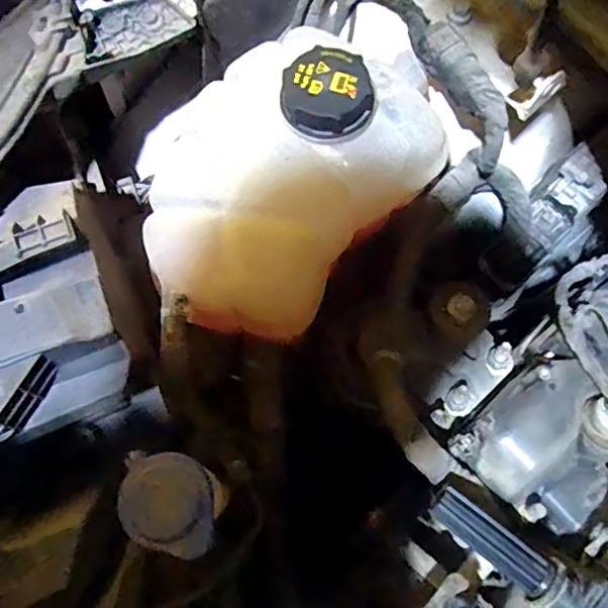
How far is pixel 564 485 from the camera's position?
1.454ft

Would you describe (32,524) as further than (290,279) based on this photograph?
No

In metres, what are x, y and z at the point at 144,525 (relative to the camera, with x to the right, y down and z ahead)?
(-0.090, 0.125, 0.322)

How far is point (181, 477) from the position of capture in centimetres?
33.2

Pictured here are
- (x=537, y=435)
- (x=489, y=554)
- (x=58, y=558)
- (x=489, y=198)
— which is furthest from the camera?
(x=489, y=198)

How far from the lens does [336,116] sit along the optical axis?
0.355 meters

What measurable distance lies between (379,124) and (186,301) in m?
0.176

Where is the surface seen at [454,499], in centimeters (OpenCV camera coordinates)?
(10.1, 13.1, 38.2)

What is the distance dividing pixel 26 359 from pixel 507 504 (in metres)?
0.354

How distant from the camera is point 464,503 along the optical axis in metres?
0.382

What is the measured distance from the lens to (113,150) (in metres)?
0.544

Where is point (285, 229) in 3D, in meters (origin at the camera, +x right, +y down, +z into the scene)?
(-0.013, -0.051, 0.390)

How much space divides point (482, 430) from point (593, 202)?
0.758ft

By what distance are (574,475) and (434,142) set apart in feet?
0.913

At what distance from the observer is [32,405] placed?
1.117ft

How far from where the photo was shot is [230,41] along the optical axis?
48.3cm

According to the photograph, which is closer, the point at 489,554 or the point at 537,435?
the point at 489,554

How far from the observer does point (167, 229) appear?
390 millimetres

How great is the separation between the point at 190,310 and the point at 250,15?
25.9cm

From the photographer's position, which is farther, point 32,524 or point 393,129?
point 393,129

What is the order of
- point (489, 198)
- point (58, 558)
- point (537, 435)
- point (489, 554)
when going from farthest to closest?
point (489, 198)
point (537, 435)
point (489, 554)
point (58, 558)

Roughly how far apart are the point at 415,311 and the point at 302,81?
19.7cm

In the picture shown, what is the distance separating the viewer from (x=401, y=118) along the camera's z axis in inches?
15.36
